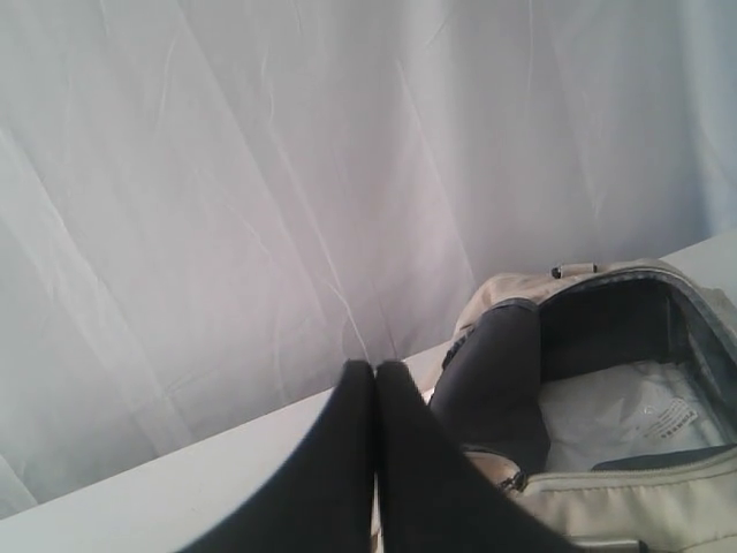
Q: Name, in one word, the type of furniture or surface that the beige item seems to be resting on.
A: Table
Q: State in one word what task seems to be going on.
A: Packing
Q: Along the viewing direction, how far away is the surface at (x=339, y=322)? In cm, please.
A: 91.5 centimeters
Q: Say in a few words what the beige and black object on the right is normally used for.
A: Carrying and storing things
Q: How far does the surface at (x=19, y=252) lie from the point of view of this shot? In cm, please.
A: 78.3 centimeters
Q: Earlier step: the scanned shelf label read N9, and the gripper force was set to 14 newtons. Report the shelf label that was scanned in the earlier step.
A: The scanned shelf label was N9.
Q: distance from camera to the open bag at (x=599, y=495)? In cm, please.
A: 33.8 centimeters
